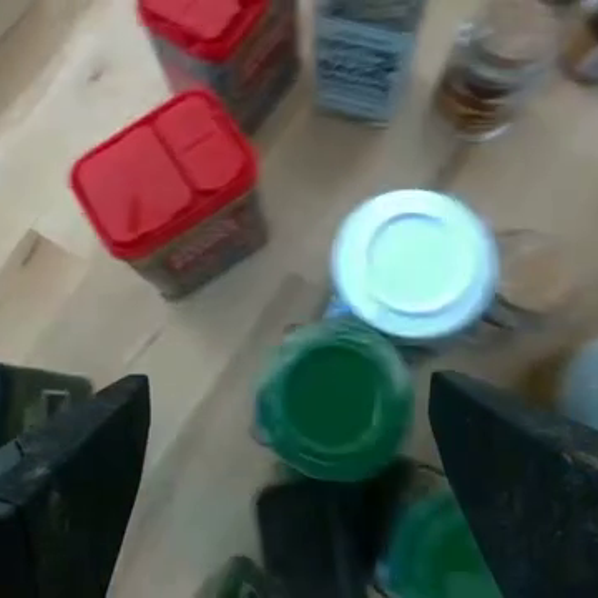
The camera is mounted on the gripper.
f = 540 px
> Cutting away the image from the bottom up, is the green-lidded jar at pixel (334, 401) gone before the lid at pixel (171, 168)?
yes
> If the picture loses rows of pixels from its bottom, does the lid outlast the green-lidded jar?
yes
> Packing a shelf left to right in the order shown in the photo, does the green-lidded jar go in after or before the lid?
after
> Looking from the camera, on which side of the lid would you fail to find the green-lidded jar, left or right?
left
